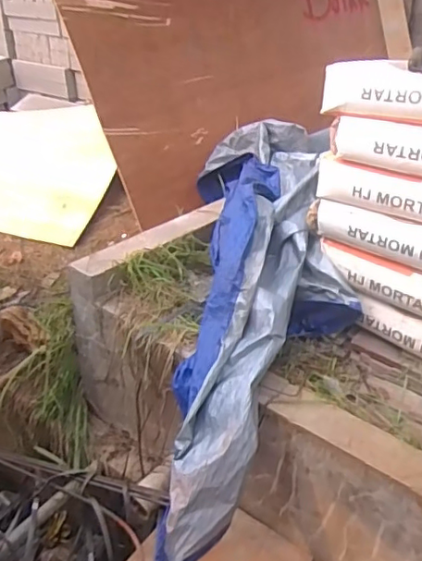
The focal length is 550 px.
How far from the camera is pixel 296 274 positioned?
1607 mm

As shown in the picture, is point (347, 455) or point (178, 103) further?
point (178, 103)

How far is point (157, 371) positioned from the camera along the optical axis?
1.609 metres

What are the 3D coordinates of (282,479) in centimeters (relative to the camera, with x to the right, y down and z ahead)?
(19.2, 53.0, 148.3)

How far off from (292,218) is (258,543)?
93.9 centimetres

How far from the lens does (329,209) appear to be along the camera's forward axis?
4.993 feet

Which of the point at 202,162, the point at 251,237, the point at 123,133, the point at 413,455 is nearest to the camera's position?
the point at 413,455

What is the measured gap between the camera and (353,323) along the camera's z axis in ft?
5.386

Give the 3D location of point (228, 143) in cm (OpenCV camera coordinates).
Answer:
(7.6, -60.6, 240.2)

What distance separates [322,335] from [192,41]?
1437 mm

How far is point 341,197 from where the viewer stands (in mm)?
1476

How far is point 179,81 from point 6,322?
1.226 metres

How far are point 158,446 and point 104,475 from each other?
20.1 centimetres

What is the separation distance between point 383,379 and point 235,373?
43.7cm

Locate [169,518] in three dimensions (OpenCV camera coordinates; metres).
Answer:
(-0.091, 0.529, 1.245)

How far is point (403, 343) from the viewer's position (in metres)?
1.518

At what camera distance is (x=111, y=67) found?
2.101 metres

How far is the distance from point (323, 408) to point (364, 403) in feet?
0.396

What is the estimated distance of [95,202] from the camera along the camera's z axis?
9.188ft

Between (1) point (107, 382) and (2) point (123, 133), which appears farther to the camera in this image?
(2) point (123, 133)

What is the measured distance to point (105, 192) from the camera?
9.069 feet

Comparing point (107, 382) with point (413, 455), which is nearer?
point (413, 455)

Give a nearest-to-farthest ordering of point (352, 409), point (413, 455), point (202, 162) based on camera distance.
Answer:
1. point (413, 455)
2. point (352, 409)
3. point (202, 162)
